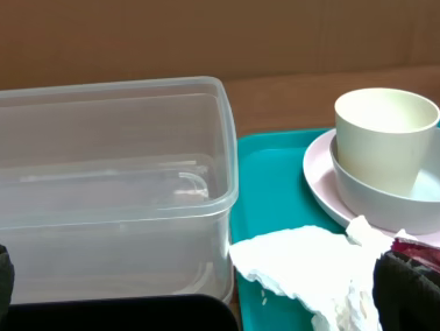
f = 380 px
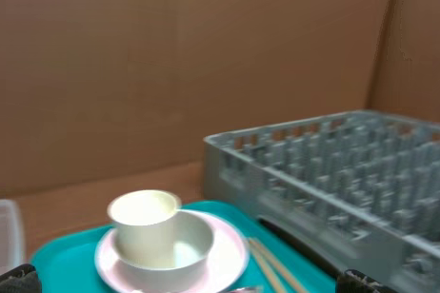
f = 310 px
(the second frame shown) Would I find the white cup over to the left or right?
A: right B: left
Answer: B
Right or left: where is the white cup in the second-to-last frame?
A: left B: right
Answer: B
